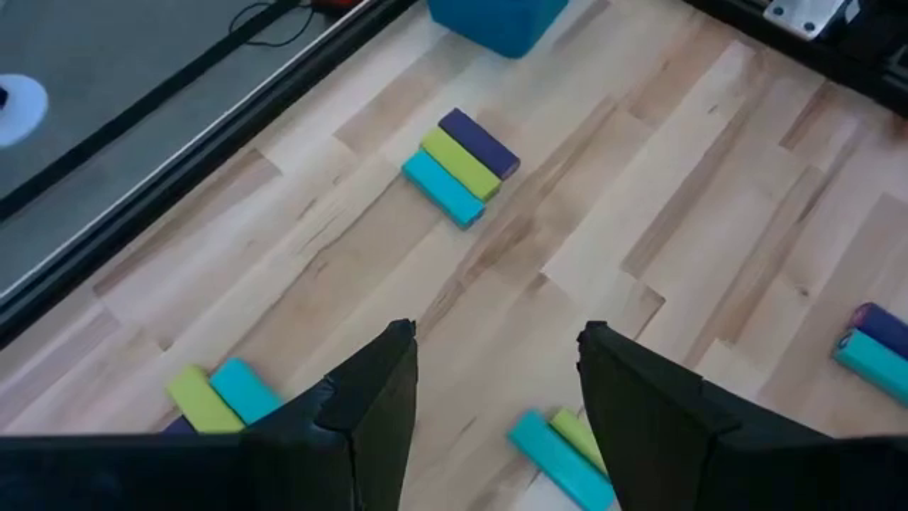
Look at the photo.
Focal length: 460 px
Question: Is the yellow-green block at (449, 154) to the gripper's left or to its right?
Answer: left

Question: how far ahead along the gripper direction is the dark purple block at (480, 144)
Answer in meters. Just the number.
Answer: 0.301

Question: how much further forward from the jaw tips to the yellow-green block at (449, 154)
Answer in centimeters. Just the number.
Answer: 29.6

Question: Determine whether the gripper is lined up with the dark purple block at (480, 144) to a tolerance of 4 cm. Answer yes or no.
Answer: yes

